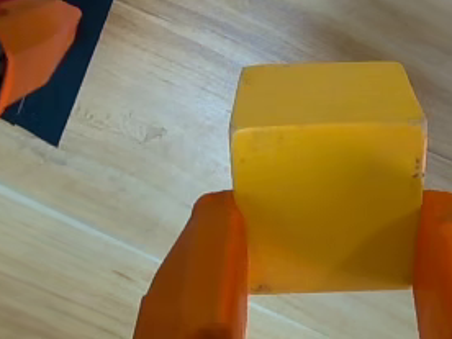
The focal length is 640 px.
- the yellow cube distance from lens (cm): 12.6
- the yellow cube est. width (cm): 3.9
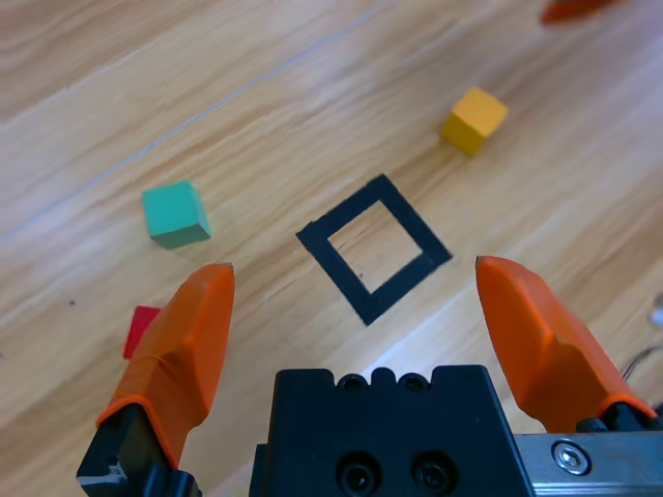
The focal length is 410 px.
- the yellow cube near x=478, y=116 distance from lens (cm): 36.3
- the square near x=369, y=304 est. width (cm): 9.9
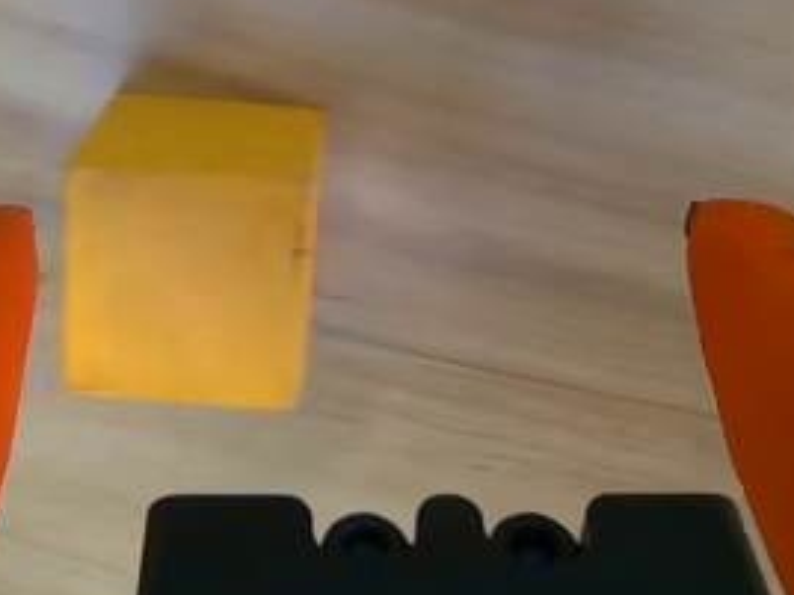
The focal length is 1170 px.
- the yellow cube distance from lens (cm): 17.7
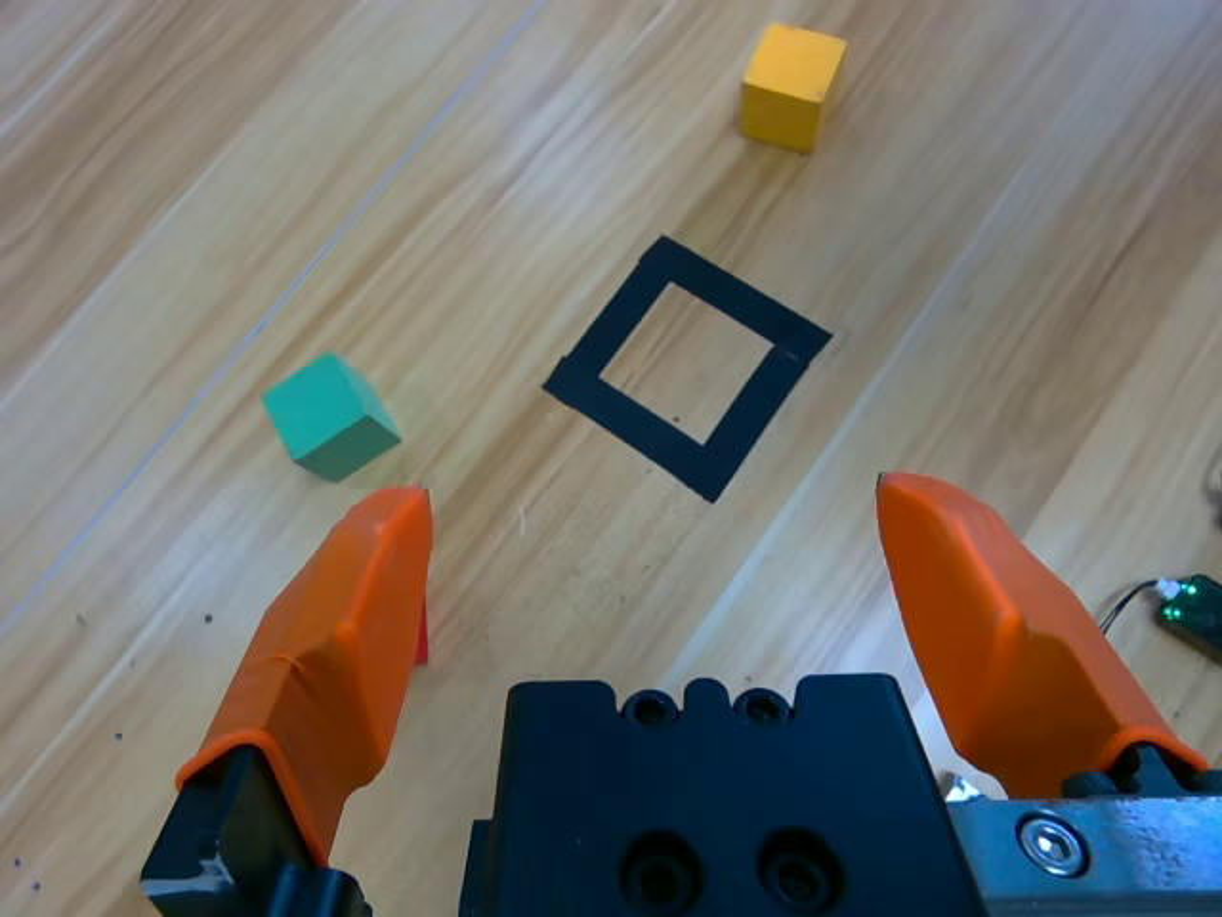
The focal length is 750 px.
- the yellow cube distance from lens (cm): 36.1
